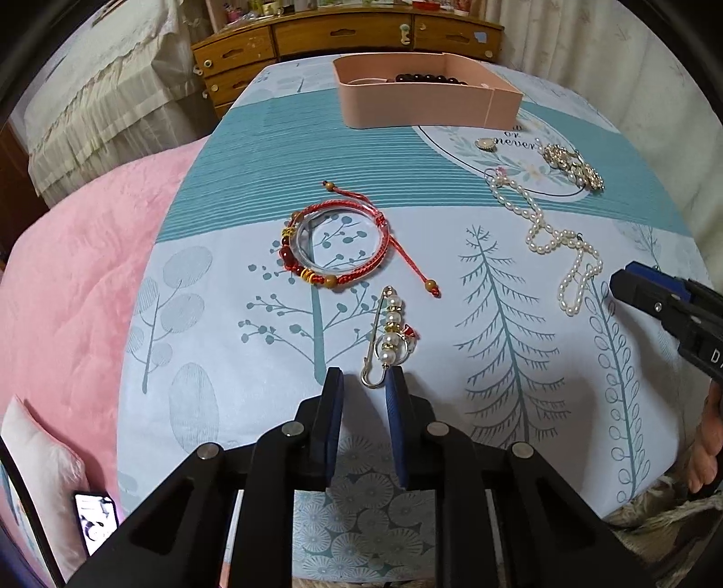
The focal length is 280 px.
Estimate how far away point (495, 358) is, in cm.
12.9
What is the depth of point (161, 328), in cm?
14.7
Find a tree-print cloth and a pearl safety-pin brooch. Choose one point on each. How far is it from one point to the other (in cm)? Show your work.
Tree-print cloth: at (232, 339), depth ≈ 14.1 cm
Pearl safety-pin brooch: at (395, 335), depth ≈ 13.8 cm
Difference across the image ≈ 8.8 cm
Depth difference = 14.1 − 13.8 = 0.3 cm
Total distance = √(difference across the image² + depth difference²) = √(8.8² + 0.3²) = 8.8 cm
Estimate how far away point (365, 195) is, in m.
0.177
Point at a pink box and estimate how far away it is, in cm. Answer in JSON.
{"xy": [373, 101], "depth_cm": 19.0}
